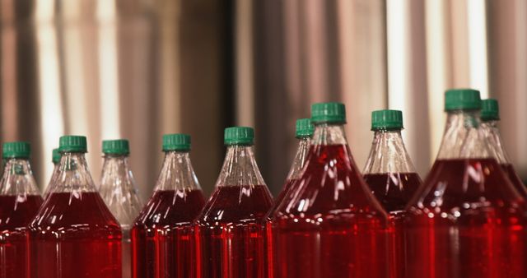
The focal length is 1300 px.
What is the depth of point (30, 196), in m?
1.618
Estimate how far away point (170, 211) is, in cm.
147.8
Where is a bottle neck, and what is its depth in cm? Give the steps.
Position in the image: (464, 137)
Endpoints: (463, 158), (464, 111)
Span in the image = sqrt((464 - 463)^2 + (158 - 111)^2) = 47 px
Real span ≈ 4.4 cm
Distance from the camera = focal length * real span / span in the image = 1300 * 4.4 / 47 = 121.7 cm
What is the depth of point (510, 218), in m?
1.183
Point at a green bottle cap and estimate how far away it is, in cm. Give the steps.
Position in the image: (462, 99)
Endpoints: (445, 99), (480, 99)
Span in the image = 480 - 445 = 35 px
Real span ≈ 3.3 cm
Distance from the camera = focal length * real span / span in the image = 1300 * 3.3 / 35 = 122.6 cm
